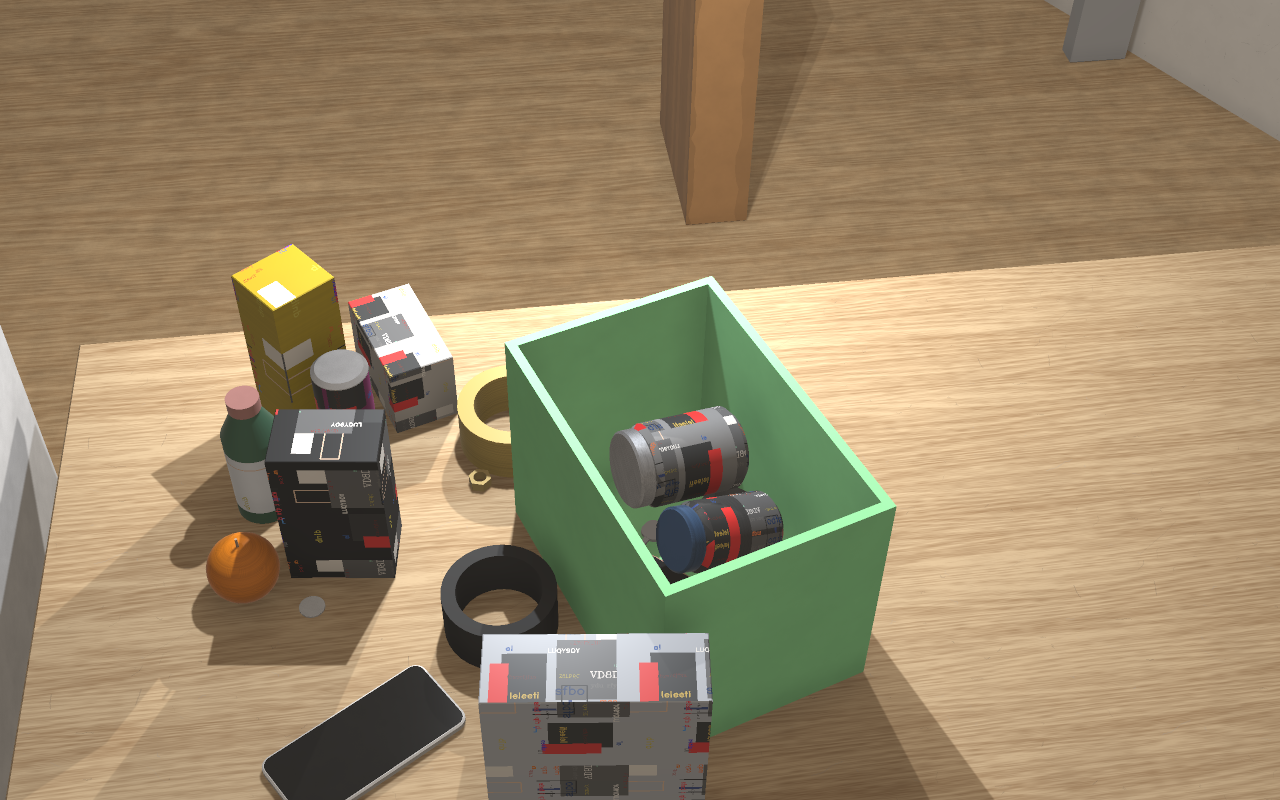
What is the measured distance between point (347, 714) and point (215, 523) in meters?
0.263

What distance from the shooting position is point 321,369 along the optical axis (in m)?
1.417

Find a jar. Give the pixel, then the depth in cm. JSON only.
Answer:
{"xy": [679, 457], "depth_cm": 131.3}

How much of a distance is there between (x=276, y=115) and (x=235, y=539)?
7.102 ft

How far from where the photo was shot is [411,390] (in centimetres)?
151.5

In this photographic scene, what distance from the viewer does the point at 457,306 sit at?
2926 millimetres

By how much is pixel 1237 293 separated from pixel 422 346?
2.931 ft

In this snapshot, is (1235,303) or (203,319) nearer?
(1235,303)

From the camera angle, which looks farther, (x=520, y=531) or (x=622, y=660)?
(x=520, y=531)

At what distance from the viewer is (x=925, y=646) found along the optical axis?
54.07 inches

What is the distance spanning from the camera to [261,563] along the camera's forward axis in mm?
1365

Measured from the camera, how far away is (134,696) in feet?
4.350

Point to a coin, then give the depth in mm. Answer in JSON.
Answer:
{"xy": [312, 606], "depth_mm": 1393}

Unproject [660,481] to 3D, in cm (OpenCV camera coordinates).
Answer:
(1.7, 6.9, 131.1)

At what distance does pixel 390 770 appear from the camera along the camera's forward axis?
1.270 meters

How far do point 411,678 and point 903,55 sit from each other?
256.7 cm

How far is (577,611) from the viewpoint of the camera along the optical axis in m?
1.382

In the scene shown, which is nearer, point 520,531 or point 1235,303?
point 520,531

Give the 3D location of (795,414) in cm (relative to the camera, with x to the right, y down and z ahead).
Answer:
(12.9, 1.2, 129.4)
